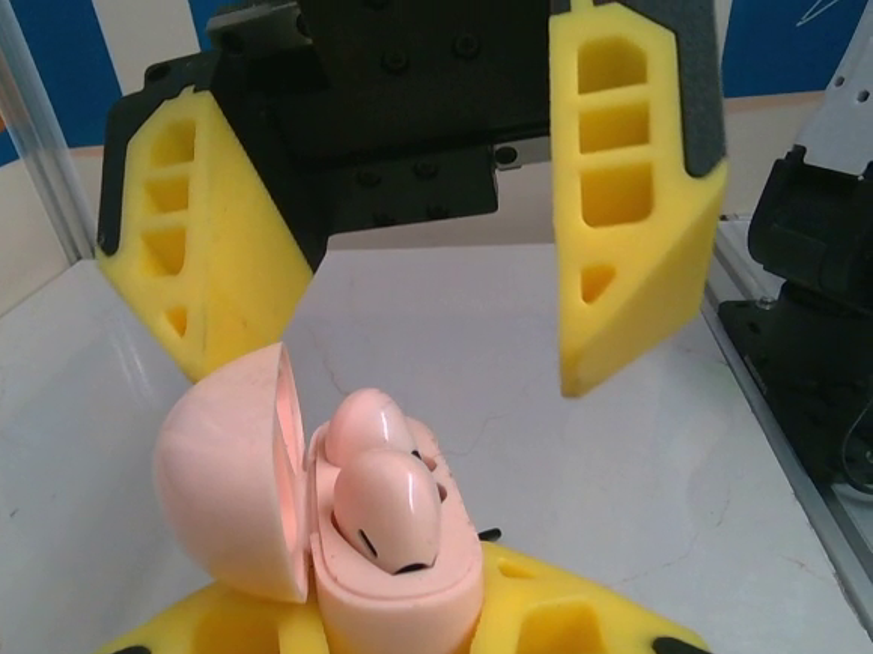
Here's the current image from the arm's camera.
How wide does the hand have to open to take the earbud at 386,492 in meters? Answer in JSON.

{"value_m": 0.012}

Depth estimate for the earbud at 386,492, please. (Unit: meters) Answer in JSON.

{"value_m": 0.066}

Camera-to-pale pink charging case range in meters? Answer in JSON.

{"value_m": 0.060}

